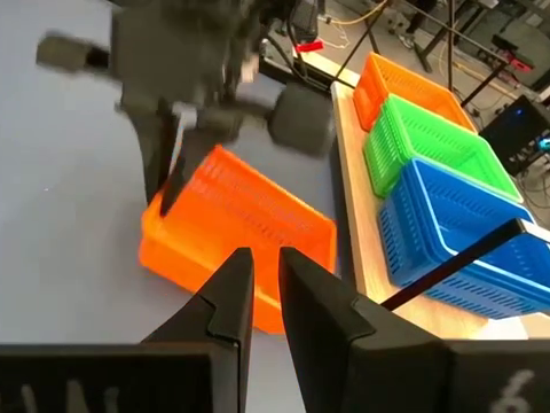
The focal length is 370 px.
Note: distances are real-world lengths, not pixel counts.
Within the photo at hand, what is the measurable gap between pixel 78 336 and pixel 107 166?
0.16m

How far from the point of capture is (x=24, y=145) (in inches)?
11.81

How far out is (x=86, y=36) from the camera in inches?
17.05

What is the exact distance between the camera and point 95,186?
309mm

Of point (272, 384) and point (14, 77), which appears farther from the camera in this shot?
point (14, 77)

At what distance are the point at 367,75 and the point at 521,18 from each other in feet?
13.75

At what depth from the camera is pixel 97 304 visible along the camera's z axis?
0.823 feet

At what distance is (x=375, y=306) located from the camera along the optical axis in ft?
0.24

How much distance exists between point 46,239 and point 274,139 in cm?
18.6

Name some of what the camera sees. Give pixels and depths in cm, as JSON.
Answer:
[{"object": "tilted basket", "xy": [234, 225], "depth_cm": 32.4}]

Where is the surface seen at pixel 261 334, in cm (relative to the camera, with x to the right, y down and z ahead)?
(-1.1, 10.1, 29.9)

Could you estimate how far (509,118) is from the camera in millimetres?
3189

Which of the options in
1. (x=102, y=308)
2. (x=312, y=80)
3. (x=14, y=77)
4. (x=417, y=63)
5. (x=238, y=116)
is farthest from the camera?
(x=417, y=63)

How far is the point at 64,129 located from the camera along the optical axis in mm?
331

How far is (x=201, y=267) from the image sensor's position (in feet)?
0.81

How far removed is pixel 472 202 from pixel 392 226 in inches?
3.81

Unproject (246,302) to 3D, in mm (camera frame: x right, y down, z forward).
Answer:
(-6, 19, 73)

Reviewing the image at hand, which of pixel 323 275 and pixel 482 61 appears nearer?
pixel 323 275
